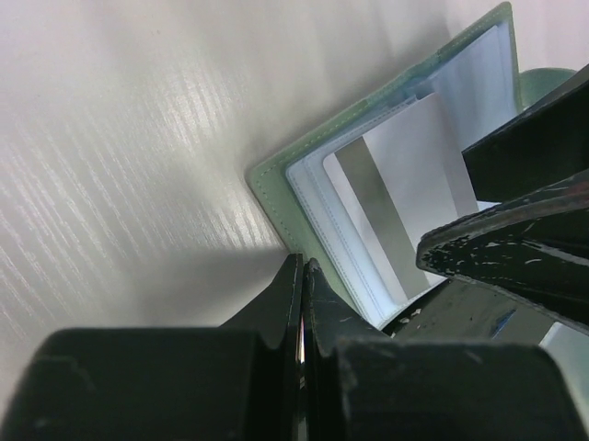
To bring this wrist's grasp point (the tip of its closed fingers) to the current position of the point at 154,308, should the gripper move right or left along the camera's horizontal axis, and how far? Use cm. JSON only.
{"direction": "left", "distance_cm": 5.1}

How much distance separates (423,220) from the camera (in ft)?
0.538

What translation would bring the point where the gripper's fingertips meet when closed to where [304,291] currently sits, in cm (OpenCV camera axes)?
(0.1, 0.2, -4.3)

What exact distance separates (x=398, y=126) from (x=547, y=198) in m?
0.072

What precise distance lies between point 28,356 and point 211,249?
0.062m

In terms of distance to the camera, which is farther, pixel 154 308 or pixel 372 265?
pixel 372 265

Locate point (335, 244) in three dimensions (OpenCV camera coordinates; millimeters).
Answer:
(16, 10, 156)

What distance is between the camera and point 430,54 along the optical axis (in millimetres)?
188

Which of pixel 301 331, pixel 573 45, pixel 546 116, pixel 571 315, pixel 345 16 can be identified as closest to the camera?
pixel 301 331

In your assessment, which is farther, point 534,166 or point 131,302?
point 534,166

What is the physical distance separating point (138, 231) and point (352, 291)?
0.094 meters

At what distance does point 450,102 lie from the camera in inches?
6.98

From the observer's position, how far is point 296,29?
0.142 m

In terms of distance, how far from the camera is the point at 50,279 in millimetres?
105

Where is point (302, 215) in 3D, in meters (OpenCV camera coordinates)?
(0.001, -0.002, 0.148)

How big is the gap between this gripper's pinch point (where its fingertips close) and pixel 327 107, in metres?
0.069

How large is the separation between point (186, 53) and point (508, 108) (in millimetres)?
175

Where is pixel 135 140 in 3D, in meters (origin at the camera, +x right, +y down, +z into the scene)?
(-0.052, -0.026, 0.114)

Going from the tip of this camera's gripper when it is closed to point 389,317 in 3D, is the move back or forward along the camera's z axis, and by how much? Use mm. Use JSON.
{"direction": "forward", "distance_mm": 28}

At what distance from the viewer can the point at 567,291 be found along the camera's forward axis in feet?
0.360

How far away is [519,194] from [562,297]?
5.7 cm

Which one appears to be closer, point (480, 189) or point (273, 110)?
point (273, 110)

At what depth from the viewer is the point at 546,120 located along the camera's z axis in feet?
0.435

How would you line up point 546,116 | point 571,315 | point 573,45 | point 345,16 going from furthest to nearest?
point 573,45, point 345,16, point 546,116, point 571,315

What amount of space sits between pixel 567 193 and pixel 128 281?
0.131 m

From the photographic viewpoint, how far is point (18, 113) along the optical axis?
97 mm

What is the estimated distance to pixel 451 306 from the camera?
221 mm
